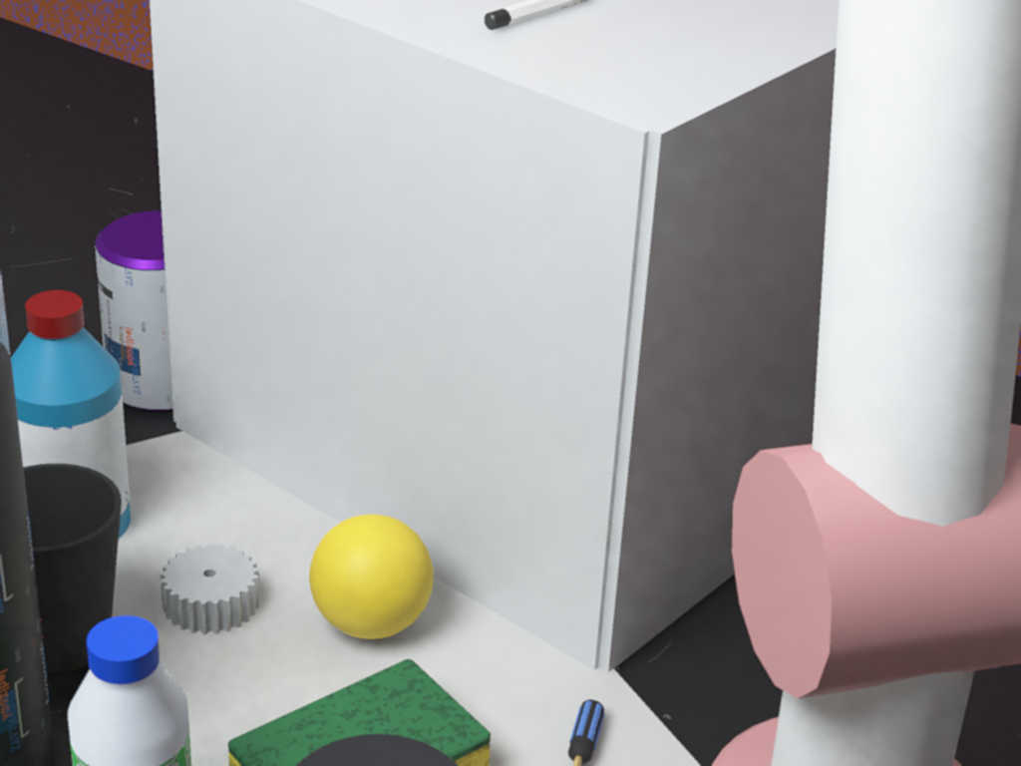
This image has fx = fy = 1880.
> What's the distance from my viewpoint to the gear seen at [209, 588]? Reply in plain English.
Estimated at 1012 mm.
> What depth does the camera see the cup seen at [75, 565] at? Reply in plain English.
I'd say 938 mm.
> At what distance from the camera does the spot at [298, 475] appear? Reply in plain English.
I'd say 1113 mm.
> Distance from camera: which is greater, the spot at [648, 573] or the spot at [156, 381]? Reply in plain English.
The spot at [156, 381] is farther.
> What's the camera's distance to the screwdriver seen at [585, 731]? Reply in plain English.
Roughly 944 mm.
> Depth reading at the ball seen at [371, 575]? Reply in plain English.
Roughly 975 mm.
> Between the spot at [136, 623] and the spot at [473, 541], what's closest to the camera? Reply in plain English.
The closer one is the spot at [136, 623].
